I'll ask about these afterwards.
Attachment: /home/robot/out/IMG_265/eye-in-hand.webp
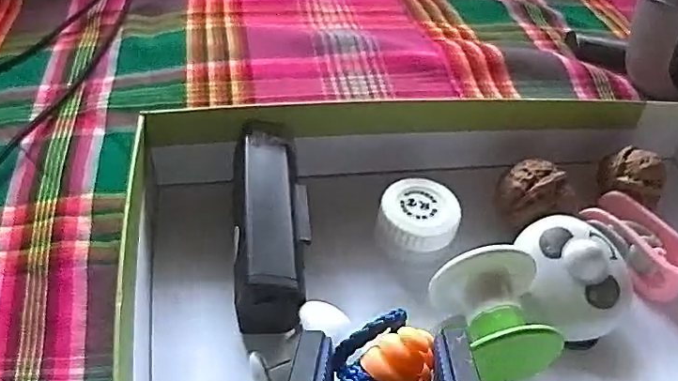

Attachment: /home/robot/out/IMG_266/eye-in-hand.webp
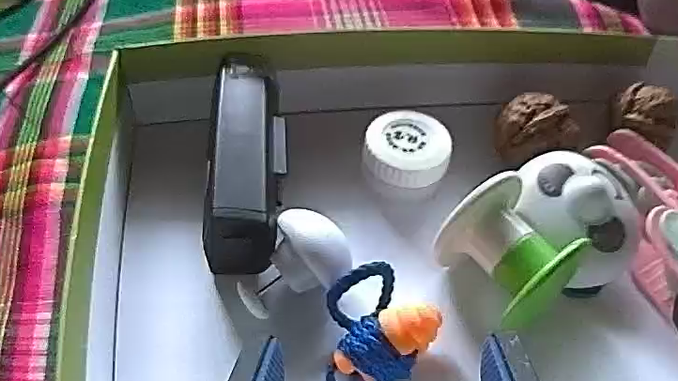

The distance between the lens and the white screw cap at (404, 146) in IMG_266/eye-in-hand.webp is 17.2 centimetres.
